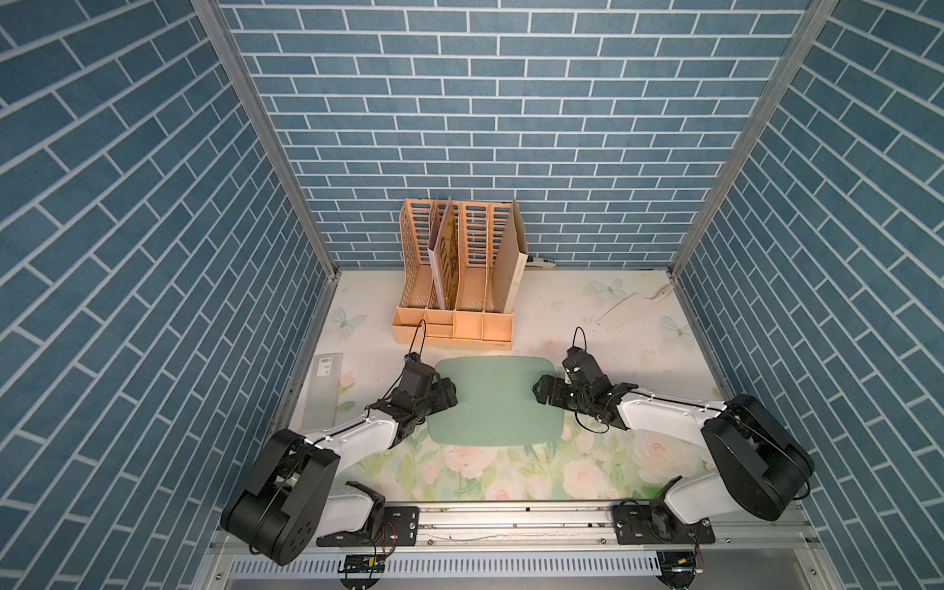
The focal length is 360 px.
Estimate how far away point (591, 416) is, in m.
0.70
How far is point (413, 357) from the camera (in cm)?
84.2
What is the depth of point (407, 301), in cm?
110.6
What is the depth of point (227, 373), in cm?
77.7
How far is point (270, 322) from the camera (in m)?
0.93
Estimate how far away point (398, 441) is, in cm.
66.2
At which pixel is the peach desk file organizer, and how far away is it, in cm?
(458, 277), 106.2 cm
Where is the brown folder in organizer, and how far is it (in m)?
(445, 274), 0.959 m
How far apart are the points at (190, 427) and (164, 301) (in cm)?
24.3
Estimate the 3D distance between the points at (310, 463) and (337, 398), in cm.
52.3
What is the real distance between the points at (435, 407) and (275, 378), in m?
0.47
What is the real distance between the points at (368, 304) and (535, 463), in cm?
68.7
